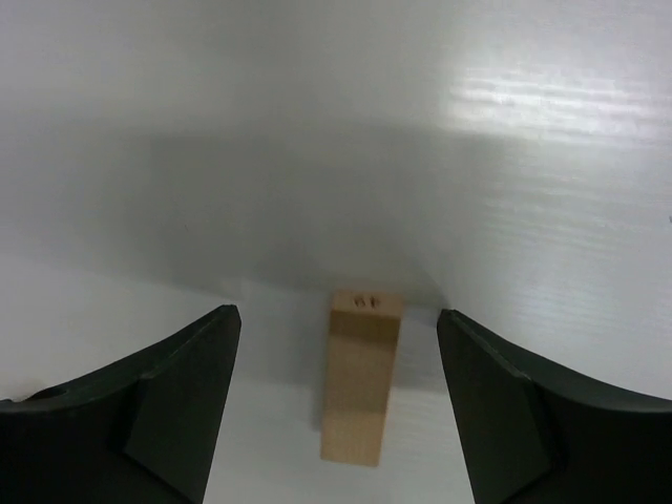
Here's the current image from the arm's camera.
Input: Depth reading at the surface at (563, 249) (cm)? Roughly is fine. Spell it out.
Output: fourteen centimetres
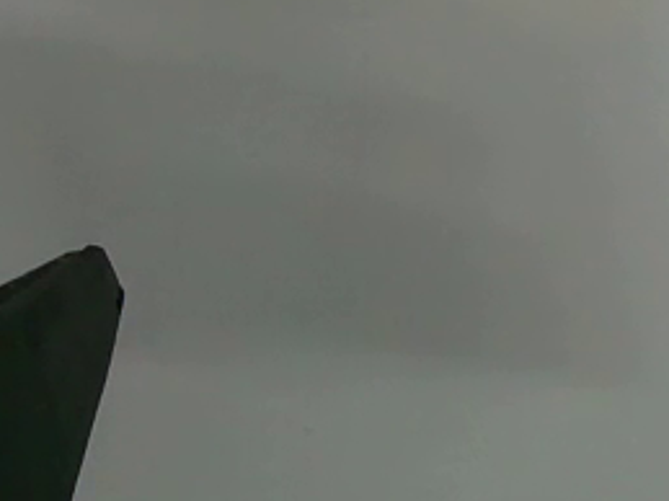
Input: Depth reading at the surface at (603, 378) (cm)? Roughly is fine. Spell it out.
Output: twenty-six centimetres
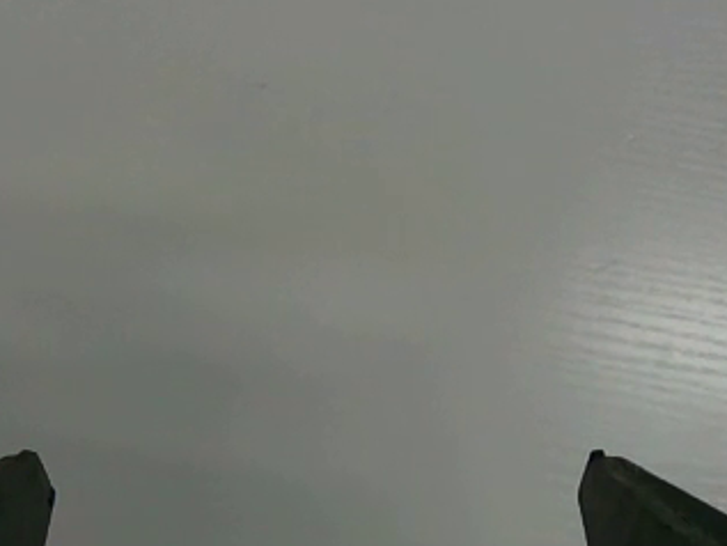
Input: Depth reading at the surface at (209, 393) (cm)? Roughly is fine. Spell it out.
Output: twenty-nine centimetres
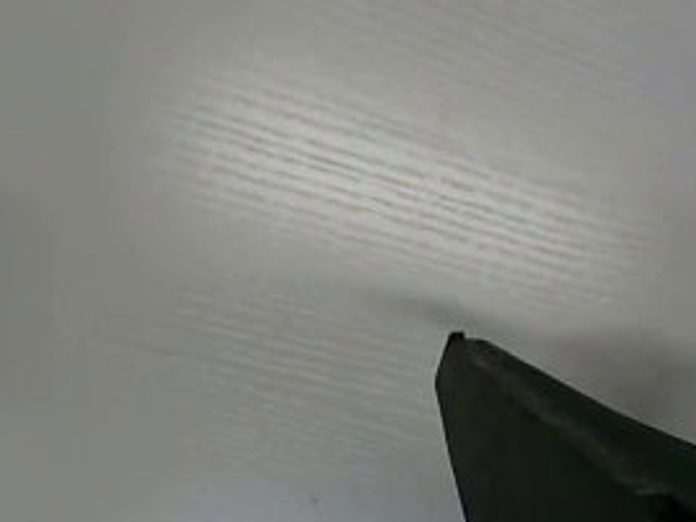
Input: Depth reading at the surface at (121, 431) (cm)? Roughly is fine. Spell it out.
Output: thirty-five centimetres
